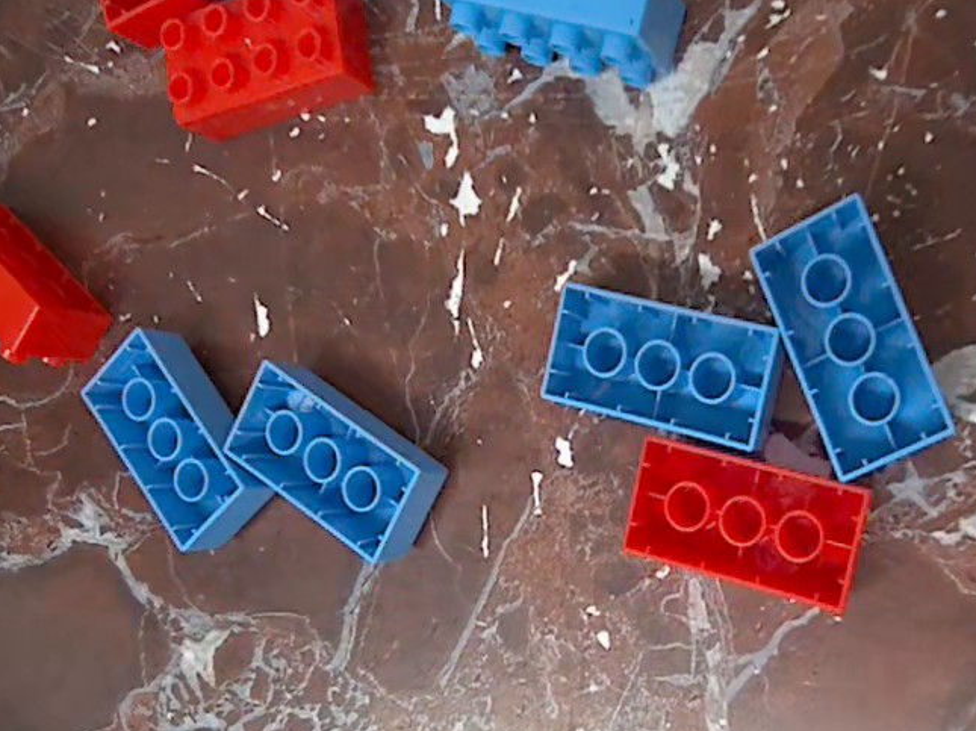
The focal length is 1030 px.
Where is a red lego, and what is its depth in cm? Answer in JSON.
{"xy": [770, 528], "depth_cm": 28.3}
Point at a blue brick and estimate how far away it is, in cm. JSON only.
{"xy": [820, 270], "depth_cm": 27.6}
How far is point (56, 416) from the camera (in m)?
0.376
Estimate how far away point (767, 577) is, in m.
0.281
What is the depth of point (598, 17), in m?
0.276
